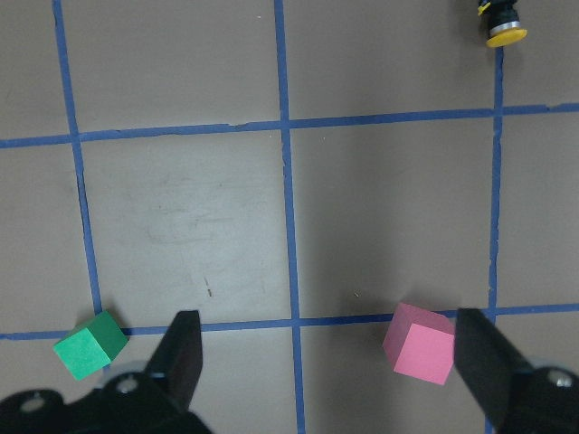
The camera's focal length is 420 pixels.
* **depth of the point at <287, 156>:** 0.478 meters
* **straight-line distance the point at <506, 259> to the point at <447, 92>:** 0.206 meters
* **depth reading for the point at <88, 419>:** 0.095 meters
* **the point at <49, 250> z distance from camera:** 0.496 meters
* **true distance the point at <88, 419> to the point at <287, 156>:** 0.401 meters
* **the point at <58, 112> → the point at <49, 250> length:** 0.160 meters
